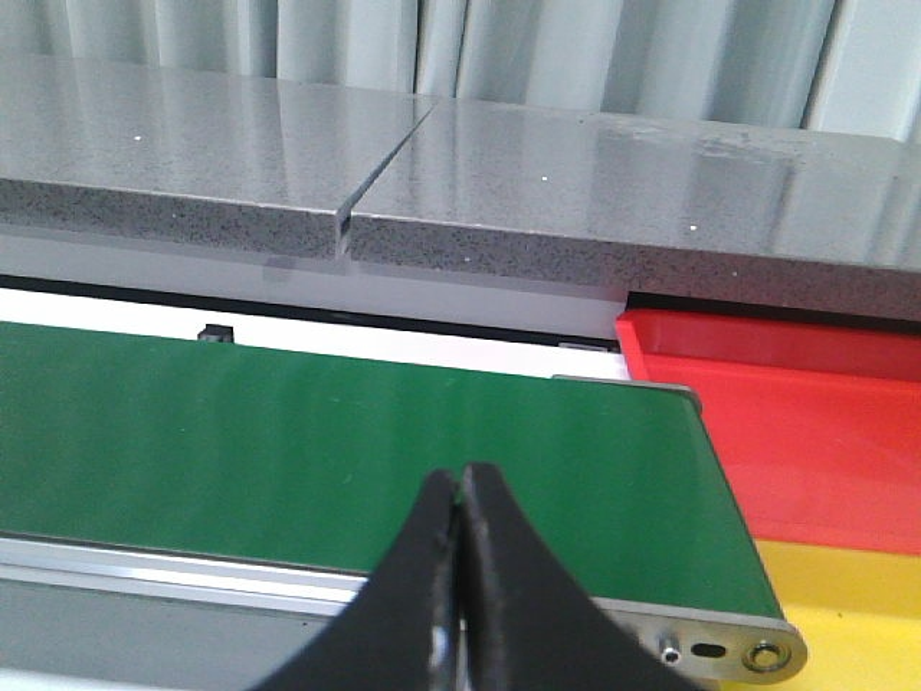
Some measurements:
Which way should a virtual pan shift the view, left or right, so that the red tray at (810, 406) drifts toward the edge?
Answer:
Left
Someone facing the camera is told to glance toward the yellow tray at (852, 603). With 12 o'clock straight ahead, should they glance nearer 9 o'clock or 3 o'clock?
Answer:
9 o'clock
